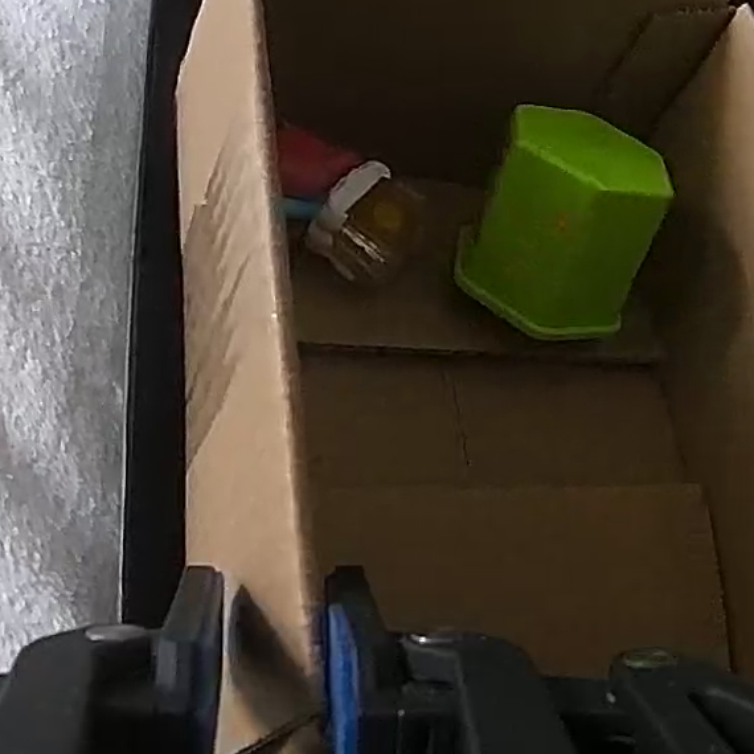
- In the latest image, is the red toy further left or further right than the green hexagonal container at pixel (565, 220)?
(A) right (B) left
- (B) left
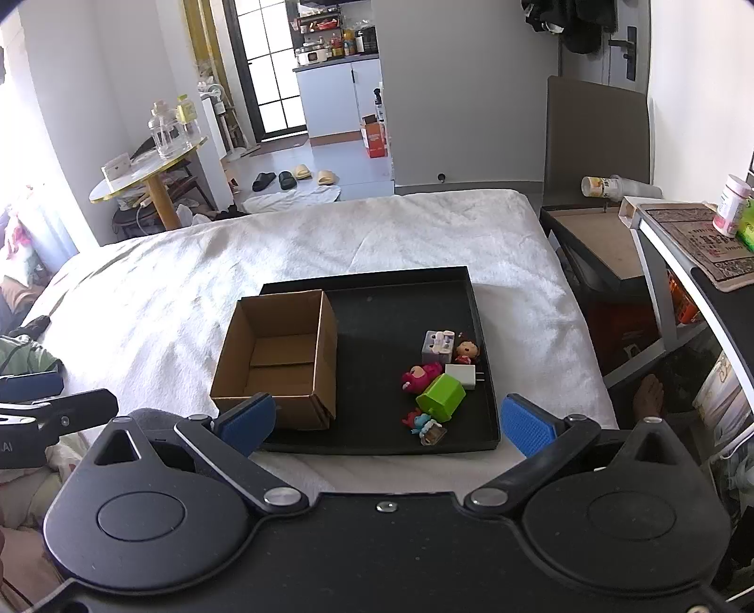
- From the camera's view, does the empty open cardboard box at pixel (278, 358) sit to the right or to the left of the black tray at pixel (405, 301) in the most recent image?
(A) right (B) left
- (B) left
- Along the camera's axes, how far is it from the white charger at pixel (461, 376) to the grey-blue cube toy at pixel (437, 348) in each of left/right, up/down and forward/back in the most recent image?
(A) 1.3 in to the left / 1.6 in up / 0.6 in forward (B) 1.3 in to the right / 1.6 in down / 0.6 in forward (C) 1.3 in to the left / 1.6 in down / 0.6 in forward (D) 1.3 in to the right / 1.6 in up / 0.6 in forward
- (A) 1.3 in to the left / 1.6 in up / 0.6 in forward
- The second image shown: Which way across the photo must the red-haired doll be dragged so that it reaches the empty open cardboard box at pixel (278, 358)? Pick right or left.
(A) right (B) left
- (B) left
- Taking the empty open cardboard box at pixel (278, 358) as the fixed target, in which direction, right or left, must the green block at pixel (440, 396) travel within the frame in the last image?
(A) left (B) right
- (A) left
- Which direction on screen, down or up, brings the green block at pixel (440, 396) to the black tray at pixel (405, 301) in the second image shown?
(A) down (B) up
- (B) up
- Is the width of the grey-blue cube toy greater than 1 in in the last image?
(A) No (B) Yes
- (B) Yes
